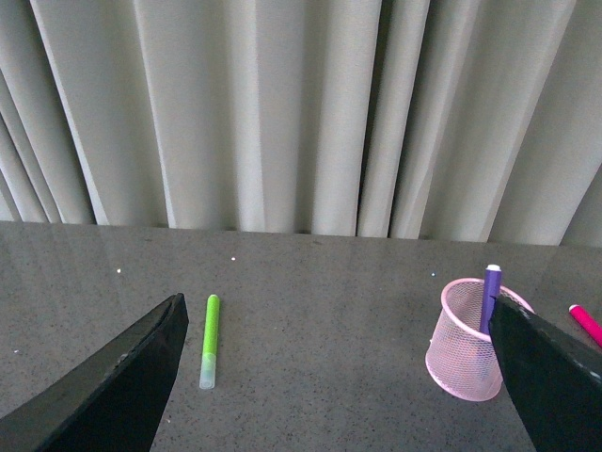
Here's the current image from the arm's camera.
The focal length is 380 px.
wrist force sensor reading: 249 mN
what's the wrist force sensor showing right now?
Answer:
249 mN
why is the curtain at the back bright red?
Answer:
it isn't red, it's light grey
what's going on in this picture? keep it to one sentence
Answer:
a gripper with two dark fingers is over a dark grey table with a few colourful markers and a pink mesh holder on it, in front of a pale grey curtain.
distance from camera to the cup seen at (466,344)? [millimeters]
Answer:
360
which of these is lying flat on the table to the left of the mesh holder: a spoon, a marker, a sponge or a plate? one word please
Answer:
marker
